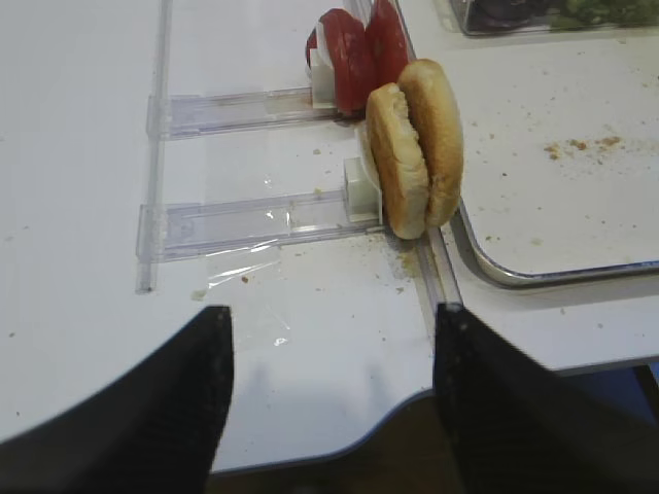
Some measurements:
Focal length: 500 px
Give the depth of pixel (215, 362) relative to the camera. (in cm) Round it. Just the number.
10

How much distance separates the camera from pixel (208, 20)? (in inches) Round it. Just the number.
17

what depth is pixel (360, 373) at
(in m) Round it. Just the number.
0.27

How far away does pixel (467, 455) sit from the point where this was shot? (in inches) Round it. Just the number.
4

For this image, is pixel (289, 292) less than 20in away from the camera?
Yes

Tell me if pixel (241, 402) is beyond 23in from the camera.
No

